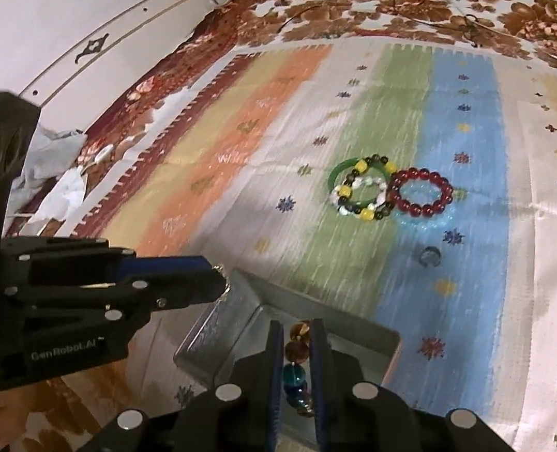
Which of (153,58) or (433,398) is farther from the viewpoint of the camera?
(153,58)

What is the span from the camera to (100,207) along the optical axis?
492mm

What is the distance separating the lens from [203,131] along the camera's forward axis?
54.0 centimetres

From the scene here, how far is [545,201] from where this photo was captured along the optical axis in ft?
0.872

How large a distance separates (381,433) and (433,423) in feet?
0.053

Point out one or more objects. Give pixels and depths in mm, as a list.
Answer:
- tin [365,334]: 210 mm

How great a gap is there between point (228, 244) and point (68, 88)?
84.4 centimetres

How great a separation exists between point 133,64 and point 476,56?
988 mm

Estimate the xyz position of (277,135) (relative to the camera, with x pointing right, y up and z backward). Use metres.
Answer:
(-0.002, 0.136, -0.463)

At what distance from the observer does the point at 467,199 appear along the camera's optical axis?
303mm

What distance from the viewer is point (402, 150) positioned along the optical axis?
1.225 ft

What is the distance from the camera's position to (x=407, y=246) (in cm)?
29.4

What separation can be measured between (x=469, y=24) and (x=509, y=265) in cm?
70.9

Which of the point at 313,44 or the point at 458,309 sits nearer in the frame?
the point at 458,309

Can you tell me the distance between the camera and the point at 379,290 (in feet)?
0.902

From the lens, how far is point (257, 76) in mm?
622

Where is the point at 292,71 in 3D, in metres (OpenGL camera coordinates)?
(0.024, 0.314, -0.589)

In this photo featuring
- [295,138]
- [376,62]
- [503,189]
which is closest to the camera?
[503,189]
